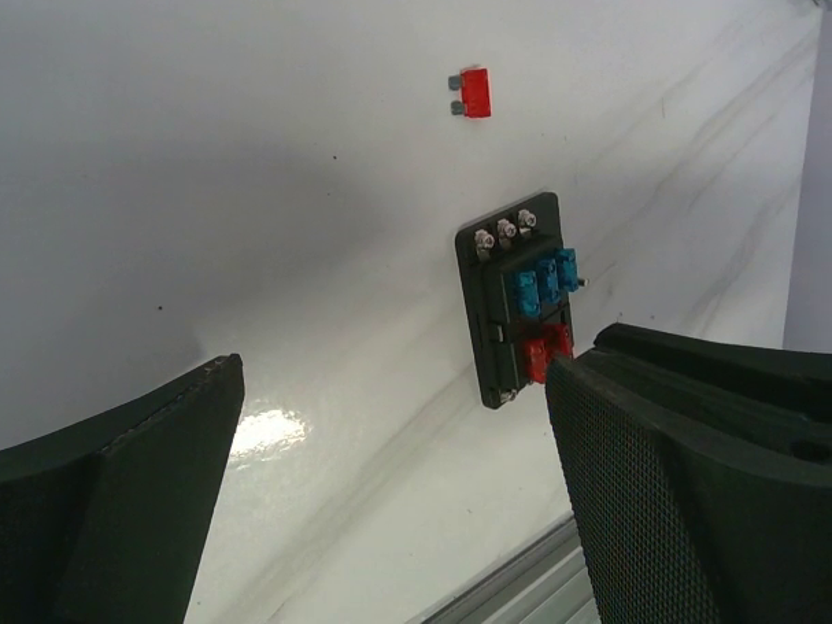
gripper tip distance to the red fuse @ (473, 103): 12.1 centimetres.
